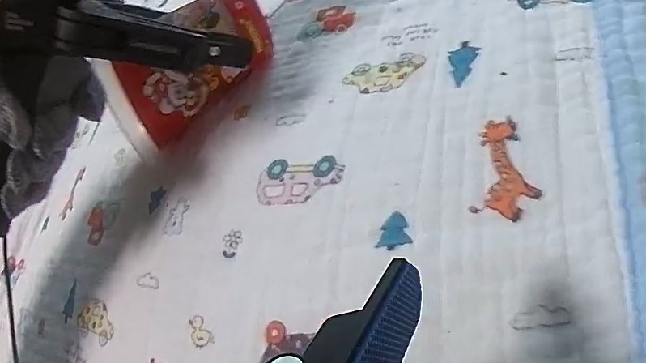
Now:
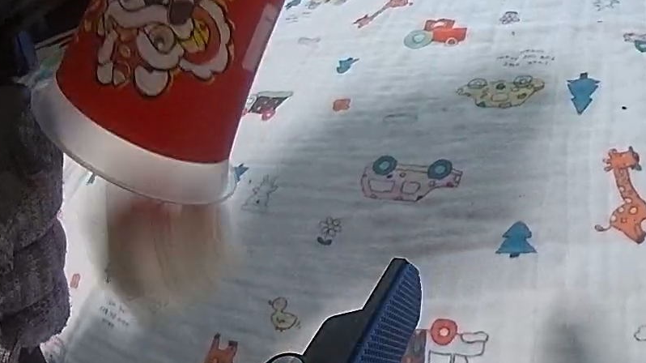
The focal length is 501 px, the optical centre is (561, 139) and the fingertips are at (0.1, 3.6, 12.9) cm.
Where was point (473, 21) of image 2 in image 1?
[363, 3]
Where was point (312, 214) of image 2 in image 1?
[217, 229]
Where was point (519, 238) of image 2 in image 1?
[396, 229]
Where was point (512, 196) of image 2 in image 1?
[390, 185]
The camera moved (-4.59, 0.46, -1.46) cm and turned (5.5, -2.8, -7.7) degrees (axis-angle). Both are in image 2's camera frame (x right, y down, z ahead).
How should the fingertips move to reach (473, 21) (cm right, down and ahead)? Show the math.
Match in image 1: (363, 3)
Lens distortion: too large to triangulate
Depth ≈ 33.7 cm
Right of the camera ≈ -6.1 cm
Down from the camera ≈ -8.1 cm
From the fingertips = (right, down, depth) - fingertips = (-6.1, -8.1, 33.7) - (0.1, 3.6, 12.9) = (-6.2, -11.7, 20.8) cm
Between the fingers? no
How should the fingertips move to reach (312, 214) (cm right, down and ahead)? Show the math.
Match in image 1: (217, 229)
Lens distortion: too large to triangulate
Depth ≈ 22.8 cm
Right of the camera ≈ -12.6 cm
Down from the camera ≈ 3.8 cm
From the fingertips = (right, down, depth) - fingertips = (-12.6, 3.8, 22.8) - (0.1, 3.6, 12.9) = (-12.7, 0.2, 9.9) cm
Between the fingers? no
